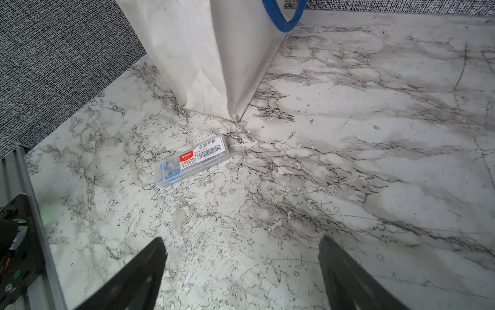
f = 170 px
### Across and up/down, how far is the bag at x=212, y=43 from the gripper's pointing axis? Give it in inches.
left 1.6 in; up 4.1 in

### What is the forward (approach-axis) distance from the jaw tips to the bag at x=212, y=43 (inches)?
7.7 in

